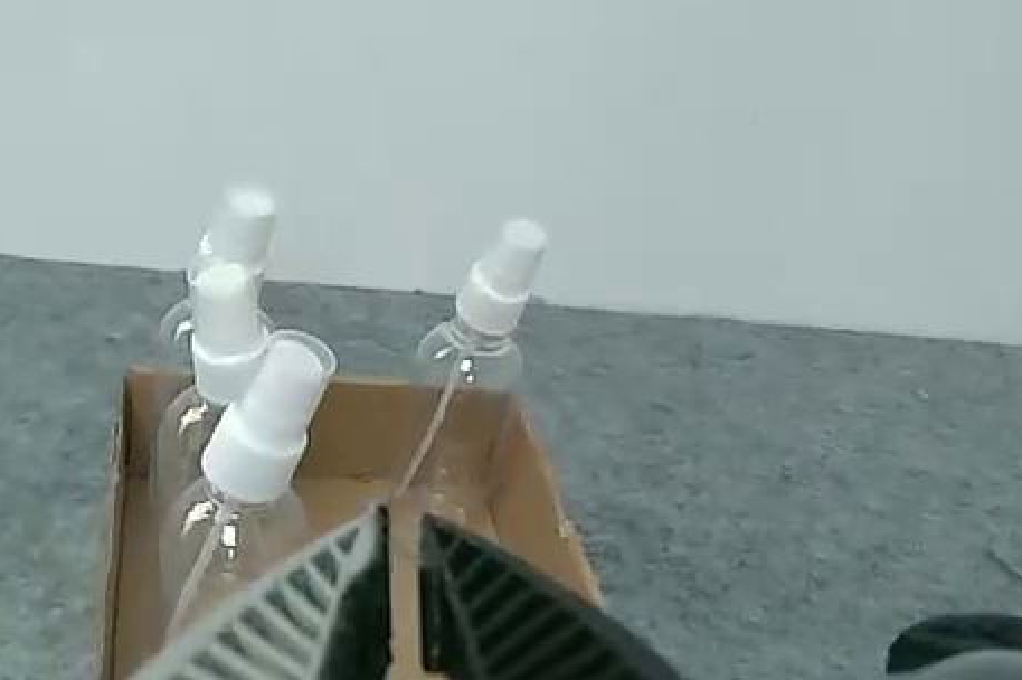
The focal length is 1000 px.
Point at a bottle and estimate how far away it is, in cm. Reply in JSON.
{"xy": [466, 374], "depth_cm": 43.7}
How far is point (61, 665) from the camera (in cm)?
35.4
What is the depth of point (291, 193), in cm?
59.2
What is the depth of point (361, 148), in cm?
57.9
